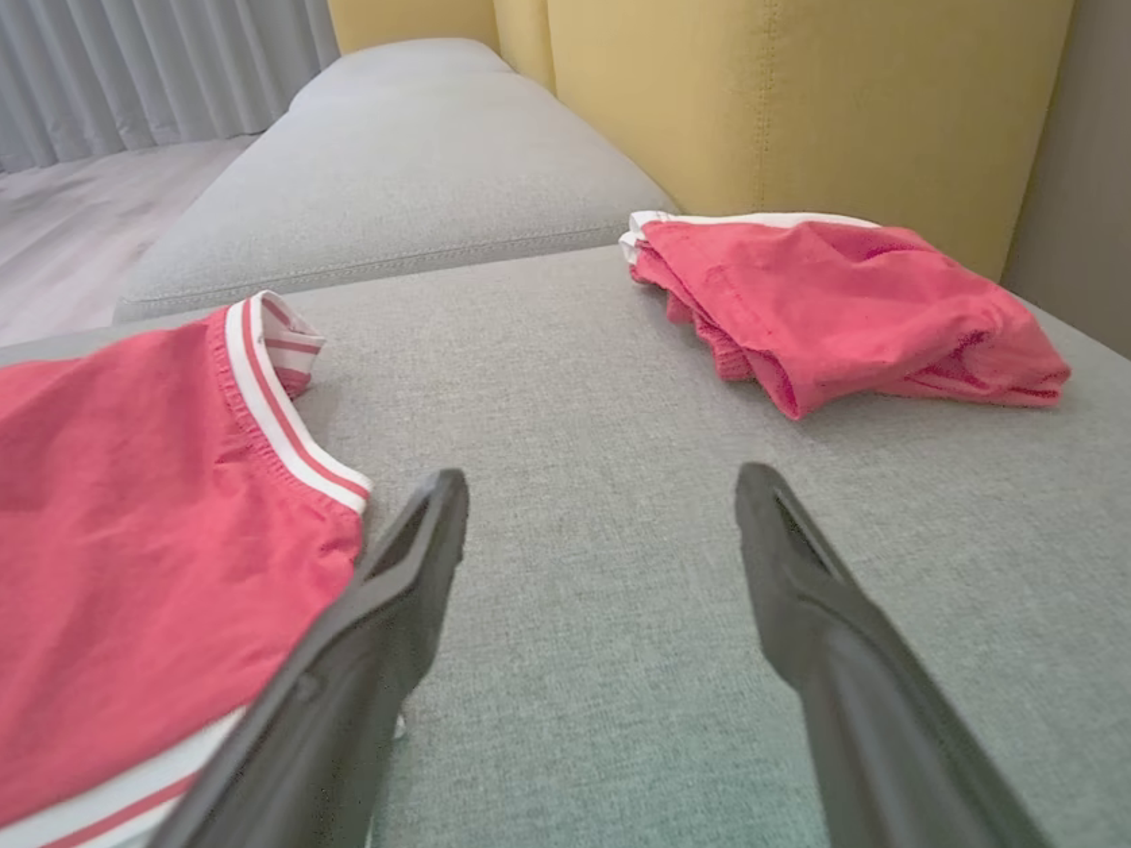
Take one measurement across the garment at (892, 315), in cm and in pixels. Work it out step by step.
Actual size ~ 14.9 cm
Edges: (665, 314), (1032, 317)
Apparent size = sqrt((1032 - 665)**2 + (317 - 314)**2) = 367 px
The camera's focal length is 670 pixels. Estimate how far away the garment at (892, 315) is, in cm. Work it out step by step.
Depth = focal length * actual size / apparent size = 670 * 14.9 / 367 = 27.2 cm
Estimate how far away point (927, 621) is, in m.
0.189
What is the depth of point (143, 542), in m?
0.208
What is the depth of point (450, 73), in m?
1.474
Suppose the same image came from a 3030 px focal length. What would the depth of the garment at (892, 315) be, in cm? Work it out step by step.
Depth = focal length * actual size / apparent size = 3030 * 14.9 / 367 = 123.0 cm
